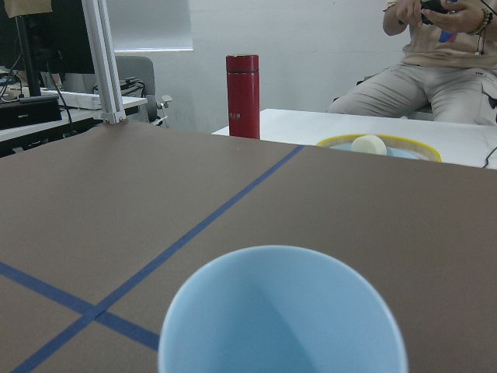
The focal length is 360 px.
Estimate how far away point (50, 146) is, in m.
0.611
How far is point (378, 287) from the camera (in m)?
0.260
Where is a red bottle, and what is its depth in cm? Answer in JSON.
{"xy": [242, 67], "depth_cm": 67.4}
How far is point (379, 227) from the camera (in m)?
0.335
